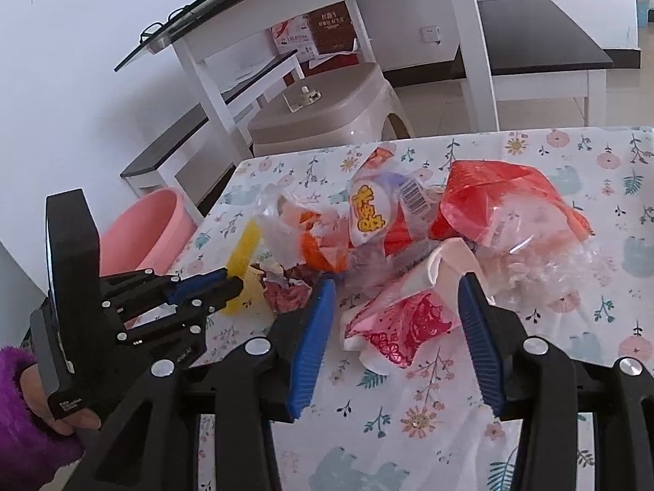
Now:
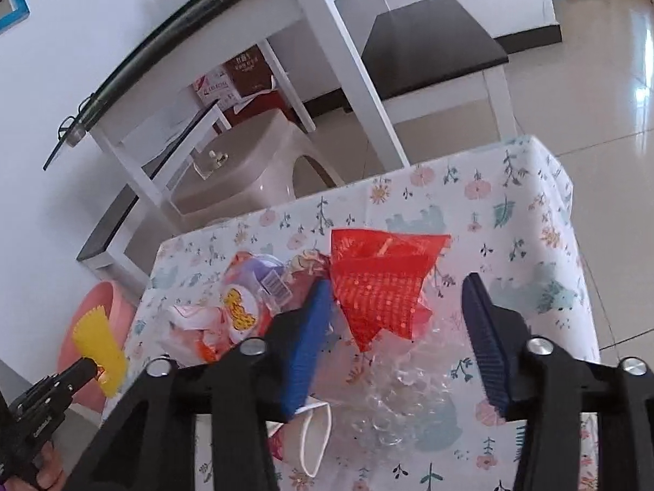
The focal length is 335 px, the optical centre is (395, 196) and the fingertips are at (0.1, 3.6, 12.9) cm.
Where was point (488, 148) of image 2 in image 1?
[617, 129]
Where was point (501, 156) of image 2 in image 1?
[628, 138]
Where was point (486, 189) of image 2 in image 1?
[615, 162]
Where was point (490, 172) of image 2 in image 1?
[619, 149]
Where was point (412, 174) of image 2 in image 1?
[548, 135]
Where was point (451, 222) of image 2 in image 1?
[587, 183]
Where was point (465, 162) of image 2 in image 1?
[597, 135]
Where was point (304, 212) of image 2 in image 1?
[431, 149]
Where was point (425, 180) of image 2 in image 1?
[561, 143]
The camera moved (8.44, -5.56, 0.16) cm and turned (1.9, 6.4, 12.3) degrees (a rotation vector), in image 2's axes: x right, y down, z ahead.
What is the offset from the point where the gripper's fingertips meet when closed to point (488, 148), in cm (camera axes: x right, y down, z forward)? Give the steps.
Same point in image 1: (617, 129)
Lens distortion: too large to triangulate
Depth ≈ 30.1 cm
Right of the camera ≈ 8.7 cm
Down from the camera ≈ -4.5 cm
From the fingertips = (right, down, depth) − fingertips = (8.7, -4.5, 30.1) − (0.1, 3.6, 12.9) = (8.6, -8.1, 17.2) cm
Would closing now pinch that exact spot? no
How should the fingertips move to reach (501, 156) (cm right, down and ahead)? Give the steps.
Same point in image 1: (628, 138)
Lens distortion: too large to triangulate
Depth ≈ 29.0 cm
Right of the camera ≈ 9.6 cm
Down from the camera ≈ -3.6 cm
From the fingertips = (right, down, depth) − fingertips = (9.6, -3.6, 29.0) − (0.1, 3.6, 12.9) = (9.5, -7.2, 16.1) cm
Would closing now pinch that exact spot? no
